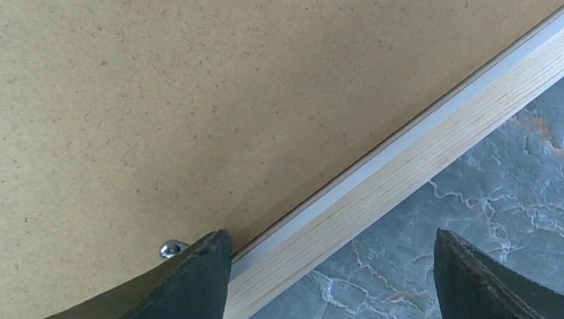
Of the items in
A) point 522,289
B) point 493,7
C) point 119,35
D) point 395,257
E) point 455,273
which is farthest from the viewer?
point 395,257

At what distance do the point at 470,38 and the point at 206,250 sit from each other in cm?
11.0

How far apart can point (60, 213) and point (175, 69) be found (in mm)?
53

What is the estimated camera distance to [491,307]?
3.49 inches

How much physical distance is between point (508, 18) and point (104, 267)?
155mm

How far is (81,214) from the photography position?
14.9 centimetres

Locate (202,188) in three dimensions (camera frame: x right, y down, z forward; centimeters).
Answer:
(-2.4, 0.9, 15.5)

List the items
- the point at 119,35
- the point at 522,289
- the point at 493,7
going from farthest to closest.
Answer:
1. the point at 493,7
2. the point at 119,35
3. the point at 522,289

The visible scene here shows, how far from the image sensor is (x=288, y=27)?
14.7 cm

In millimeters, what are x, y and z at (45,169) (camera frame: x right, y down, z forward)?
(-65, 3, 143)

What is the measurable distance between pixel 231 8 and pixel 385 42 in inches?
1.92

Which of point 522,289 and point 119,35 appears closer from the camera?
point 522,289

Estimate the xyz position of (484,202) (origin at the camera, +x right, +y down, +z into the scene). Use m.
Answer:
(0.082, 0.017, 0.189)

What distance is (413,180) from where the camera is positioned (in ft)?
0.538

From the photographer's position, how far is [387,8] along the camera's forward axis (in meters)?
0.152

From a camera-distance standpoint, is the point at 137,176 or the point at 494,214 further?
the point at 494,214

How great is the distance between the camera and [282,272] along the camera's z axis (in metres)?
0.164

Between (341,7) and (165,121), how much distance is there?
6.2 cm

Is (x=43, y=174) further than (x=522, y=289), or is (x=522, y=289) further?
(x=43, y=174)

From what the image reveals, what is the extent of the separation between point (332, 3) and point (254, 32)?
25mm

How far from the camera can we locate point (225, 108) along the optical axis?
0.149 metres

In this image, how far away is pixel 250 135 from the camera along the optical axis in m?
0.153

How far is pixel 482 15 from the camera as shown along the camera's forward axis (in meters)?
0.159
